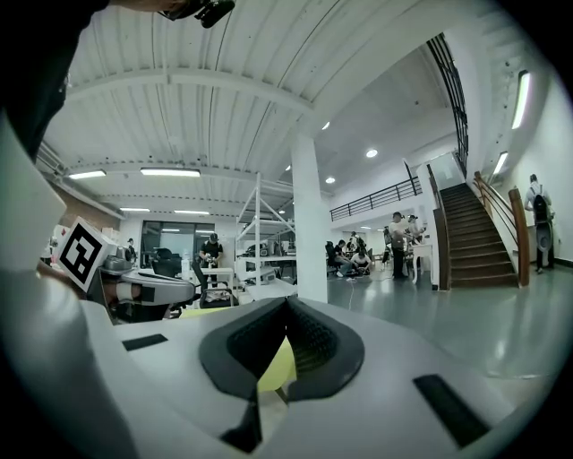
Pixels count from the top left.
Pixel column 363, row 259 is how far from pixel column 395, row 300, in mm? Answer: approximately 2534mm
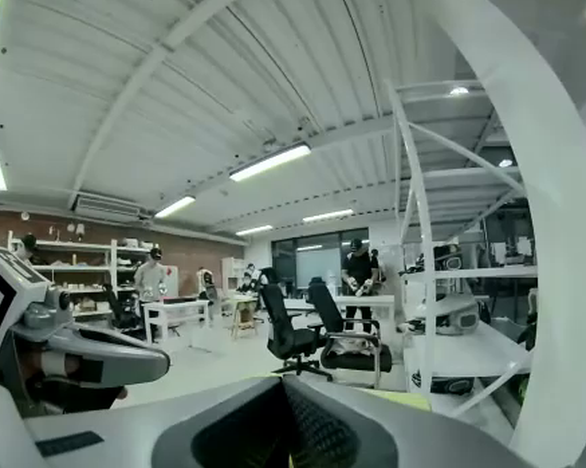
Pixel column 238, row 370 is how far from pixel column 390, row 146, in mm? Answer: approximately 3766mm
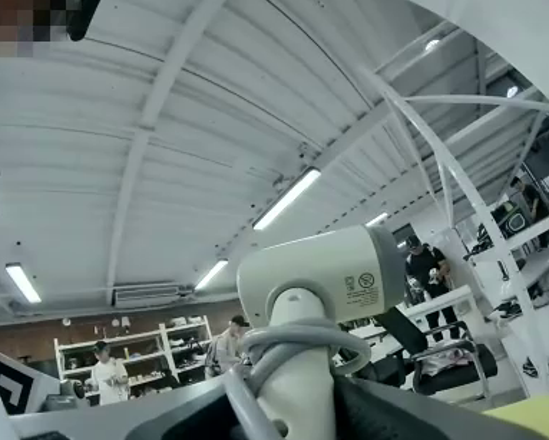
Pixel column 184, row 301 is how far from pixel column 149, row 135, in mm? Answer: approximately 4175mm
